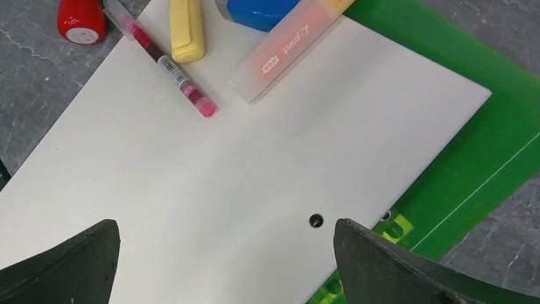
- how far is the pink pen at pixel (115, 10) off the gripper centerline, left or right?
[A] right by 9 cm
[B] left by 9 cm
- B
- How far ahead, along the approach direction, is the barcode label at pixel (163, 61) from the gripper fingers?
[A] 15 cm
[B] 7 cm
- A
- The distance from the gripper fingertips to the green book is what?
[A] 5 cm
[B] 19 cm
[C] 8 cm
[D] 12 cm
- B
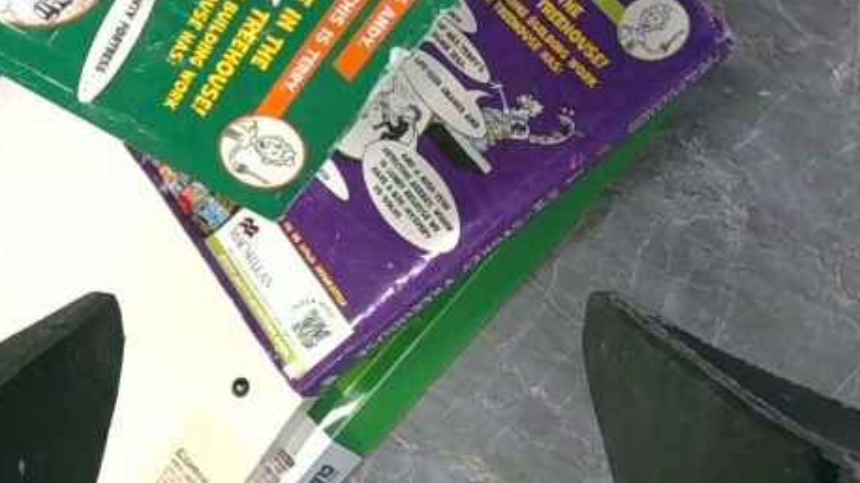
- how far is the purple book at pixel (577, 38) off the gripper centerline, left or right?
[A] left by 8 cm
[B] right by 8 cm
- B
- How far ahead, along the approach direction, is the purple book from the gripper fingers?
[A] 24 cm
[B] 15 cm
- B
